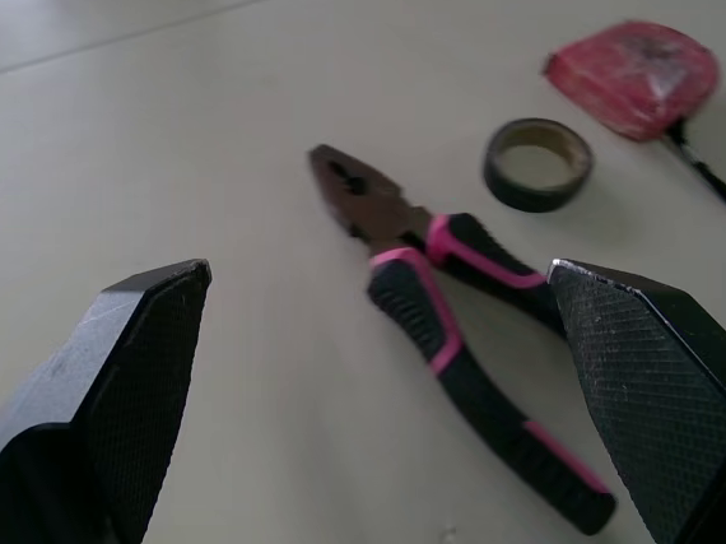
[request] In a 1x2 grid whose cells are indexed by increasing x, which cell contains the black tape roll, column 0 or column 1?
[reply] Column 1
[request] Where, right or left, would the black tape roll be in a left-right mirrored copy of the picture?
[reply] Left
